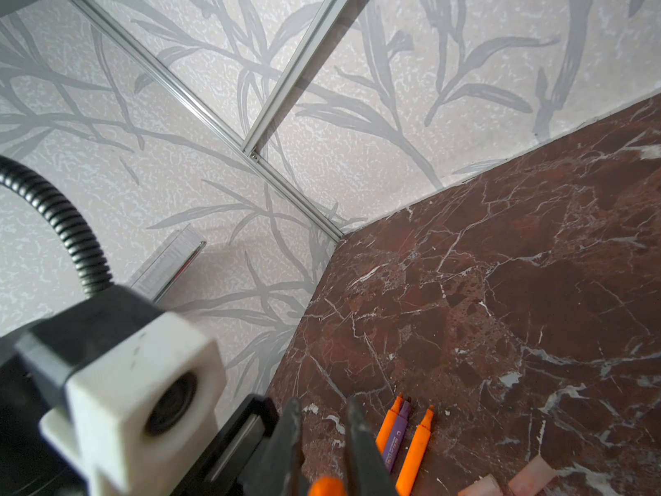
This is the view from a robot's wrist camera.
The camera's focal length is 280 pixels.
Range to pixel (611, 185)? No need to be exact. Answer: Approximately 14 in
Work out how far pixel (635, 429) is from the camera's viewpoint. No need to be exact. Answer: Approximately 9 in
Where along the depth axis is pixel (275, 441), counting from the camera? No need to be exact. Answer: Approximately 3 in
